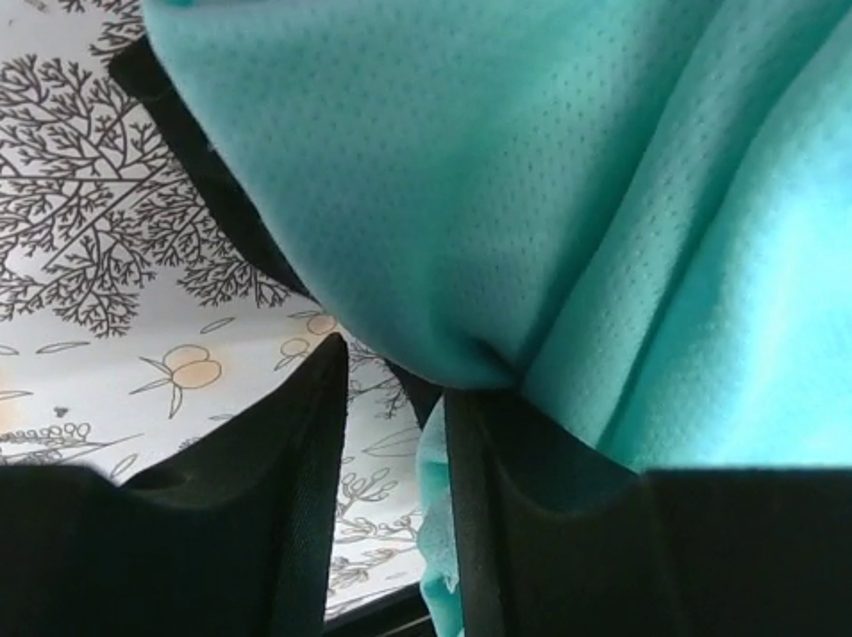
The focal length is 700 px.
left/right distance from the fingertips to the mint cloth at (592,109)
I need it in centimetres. Best guess: 2.8 centimetres right.
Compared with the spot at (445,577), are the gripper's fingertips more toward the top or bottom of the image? The gripper's fingertips are closer to the top edge than the spot at (445,577).
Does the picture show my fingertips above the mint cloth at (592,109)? No.
